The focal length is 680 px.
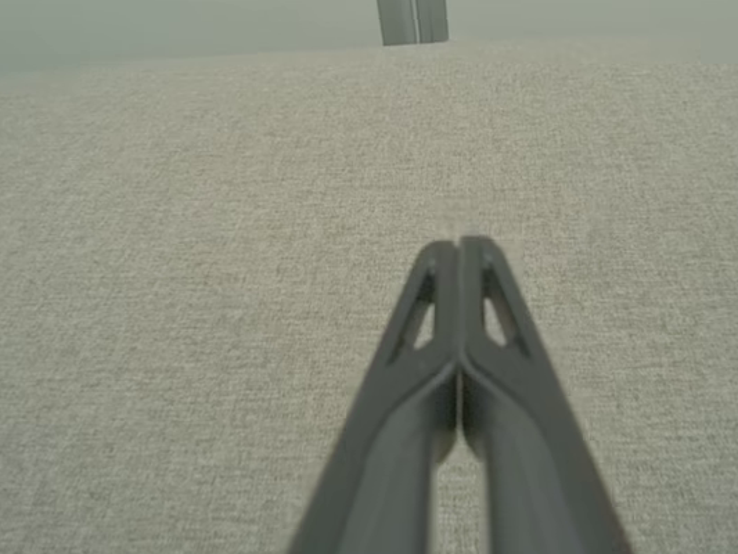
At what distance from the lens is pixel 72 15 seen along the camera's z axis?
76.3 centimetres

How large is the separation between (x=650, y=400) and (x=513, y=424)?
0.149m

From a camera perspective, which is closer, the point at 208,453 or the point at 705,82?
the point at 208,453

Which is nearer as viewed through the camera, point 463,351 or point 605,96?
point 463,351

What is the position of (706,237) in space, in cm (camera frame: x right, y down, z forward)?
(12.7, -1.5, 24.7)

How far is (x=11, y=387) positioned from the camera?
9.55 inches

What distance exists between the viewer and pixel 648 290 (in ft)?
0.764

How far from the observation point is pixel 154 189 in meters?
0.317

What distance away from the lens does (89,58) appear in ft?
2.609

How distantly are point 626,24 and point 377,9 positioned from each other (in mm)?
267

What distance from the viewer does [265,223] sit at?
286 mm

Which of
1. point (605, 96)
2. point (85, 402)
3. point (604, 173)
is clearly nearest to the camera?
point (85, 402)

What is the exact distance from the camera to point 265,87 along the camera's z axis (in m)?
0.398

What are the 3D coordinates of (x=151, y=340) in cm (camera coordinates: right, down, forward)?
(-7.5, 2.1, 24.8)

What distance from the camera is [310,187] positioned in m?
0.303

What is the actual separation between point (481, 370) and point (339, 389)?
146mm

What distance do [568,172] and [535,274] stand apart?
6.7 cm

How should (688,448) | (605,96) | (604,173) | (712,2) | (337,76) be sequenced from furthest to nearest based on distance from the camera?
(712,2), (337,76), (605,96), (604,173), (688,448)

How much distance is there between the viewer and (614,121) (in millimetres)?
317

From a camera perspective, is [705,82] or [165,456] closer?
[165,456]

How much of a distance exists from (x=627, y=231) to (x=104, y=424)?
7.64 inches

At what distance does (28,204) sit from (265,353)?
0.160 meters

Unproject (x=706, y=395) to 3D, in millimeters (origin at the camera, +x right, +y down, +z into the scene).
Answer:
(102, 36, 202)
